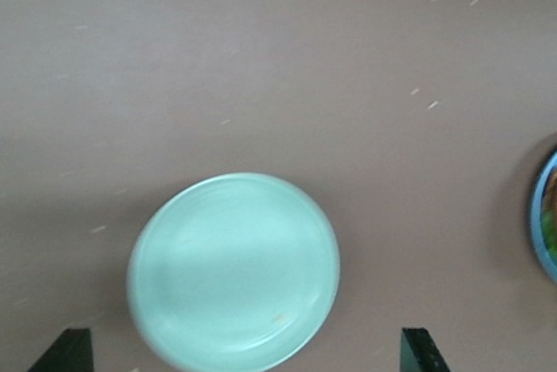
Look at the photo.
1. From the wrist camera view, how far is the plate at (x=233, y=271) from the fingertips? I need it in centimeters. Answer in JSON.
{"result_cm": 35.9}
